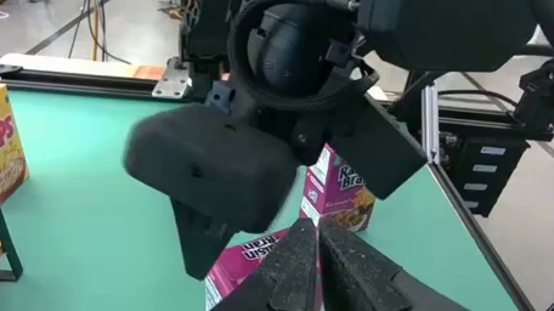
<question>In the actual world, the spot at pixel [541, 221] is how far from the spot at pixel [343, 15]?
(A) 2188 mm (B) 3950 mm (C) 672 mm (D) 1212 mm</question>
<answer>(A) 2188 mm</answer>
<question>Give me the direct distance from the spot at pixel [130, 193] to the spot at pixel [292, 197].
(A) 197 mm (B) 363 mm (C) 671 mm</question>
<answer>(A) 197 mm</answer>
<question>Between the spot at pixel [292, 197] and the spot at pixel [343, 15], what's closest to the camera?
(A) the spot at pixel [343, 15] (B) the spot at pixel [292, 197]</question>
<answer>(A) the spot at pixel [343, 15]</answer>
<question>Determine whether the spot at pixel [44, 204] is positioned at a distance of less than 200 mm from the camera.
(A) Yes (B) No</question>
<answer>(B) No</answer>
<question>camera distance: the spot at pixel [148, 33] less than the spot at pixel [456, 4]?
(A) Yes (B) No</question>
<answer>(B) No</answer>
<question>Need the closer of the spot at pixel [541, 221] and the spot at pixel [130, 193] to the camera.
(A) the spot at pixel [130, 193] (B) the spot at pixel [541, 221]</question>
<answer>(A) the spot at pixel [130, 193]</answer>
<question>What's the spatial distance between the spot at pixel [456, 4] and the spot at pixel [44, 204]?
(A) 709 mm (B) 463 mm</question>
<answer>(B) 463 mm</answer>
